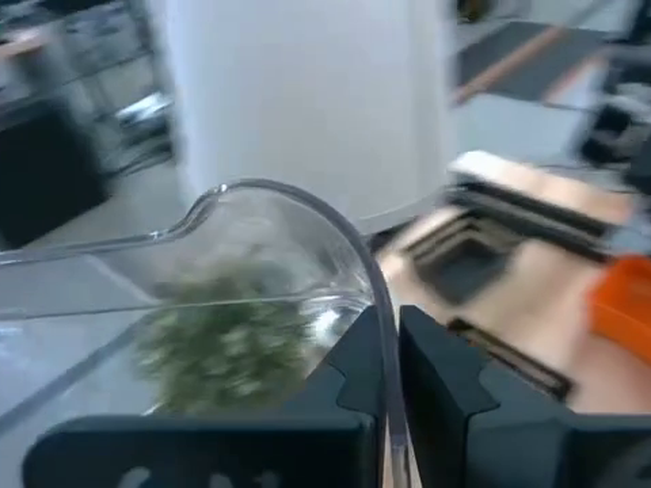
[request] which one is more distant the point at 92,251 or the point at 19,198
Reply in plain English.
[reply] From the camera's viewpoint, the farther of the point at 92,251 and the point at 19,198 is the point at 19,198.
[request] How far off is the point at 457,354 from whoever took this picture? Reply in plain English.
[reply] In camera coordinates, the point at 457,354 has a depth of 0.076 metres.
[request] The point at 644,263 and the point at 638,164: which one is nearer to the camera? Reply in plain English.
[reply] Checking the point at 644,263 against the point at 638,164, the one with less depth is the point at 638,164.
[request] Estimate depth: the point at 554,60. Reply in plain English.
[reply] The point at 554,60 appears at a camera distance of 3.250 metres.
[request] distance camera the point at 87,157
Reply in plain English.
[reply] The depth of the point at 87,157 is 2.500 metres.
